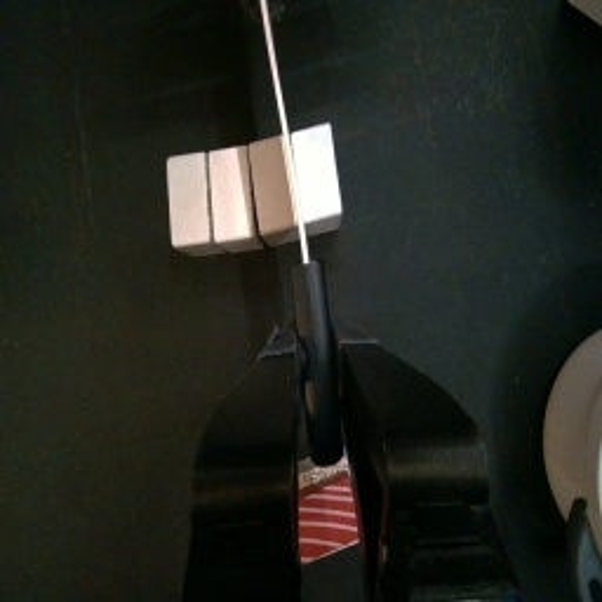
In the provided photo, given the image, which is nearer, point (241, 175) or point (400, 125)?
point (241, 175)

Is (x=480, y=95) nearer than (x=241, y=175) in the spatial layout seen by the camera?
No

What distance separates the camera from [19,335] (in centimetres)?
22.6

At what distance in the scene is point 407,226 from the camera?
22.4cm

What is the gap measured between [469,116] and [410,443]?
202mm

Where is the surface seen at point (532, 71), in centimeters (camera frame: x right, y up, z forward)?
(14.3, 10.6, 22.7)

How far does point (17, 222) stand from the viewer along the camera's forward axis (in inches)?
9.05

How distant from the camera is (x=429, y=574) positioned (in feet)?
0.215

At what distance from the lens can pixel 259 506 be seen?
71mm

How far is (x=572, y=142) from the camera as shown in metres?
0.224

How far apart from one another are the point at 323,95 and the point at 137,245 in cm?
13.5

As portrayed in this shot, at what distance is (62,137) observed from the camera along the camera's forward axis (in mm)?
232

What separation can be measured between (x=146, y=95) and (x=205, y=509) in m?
0.220

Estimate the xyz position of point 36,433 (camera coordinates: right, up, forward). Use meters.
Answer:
(-0.163, -0.062, 0.223)

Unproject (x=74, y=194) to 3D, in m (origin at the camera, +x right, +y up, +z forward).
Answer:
(-0.144, 0.050, 0.230)

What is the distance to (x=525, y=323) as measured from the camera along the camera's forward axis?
0.219 meters

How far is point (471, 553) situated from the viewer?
6.7 cm

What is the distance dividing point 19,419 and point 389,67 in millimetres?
280

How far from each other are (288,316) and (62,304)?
14.0 centimetres

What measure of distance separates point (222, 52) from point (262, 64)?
0.026m
